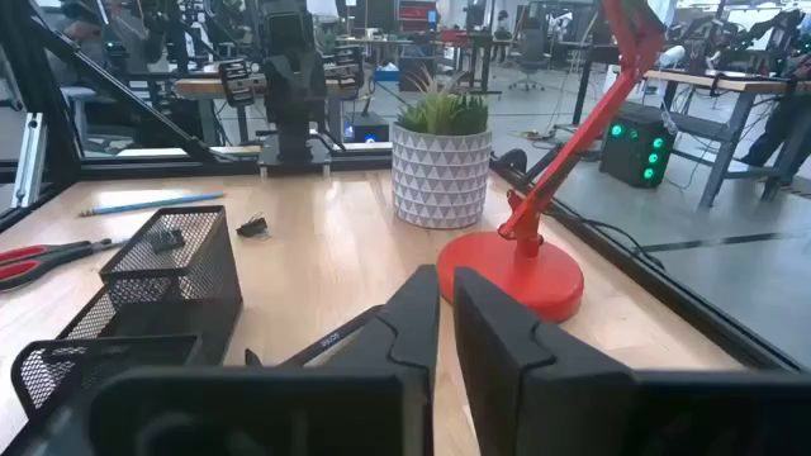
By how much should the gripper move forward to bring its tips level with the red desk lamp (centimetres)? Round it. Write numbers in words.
twenty-eight centimetres
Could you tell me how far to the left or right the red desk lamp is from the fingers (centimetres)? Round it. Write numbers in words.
eleven centimetres right
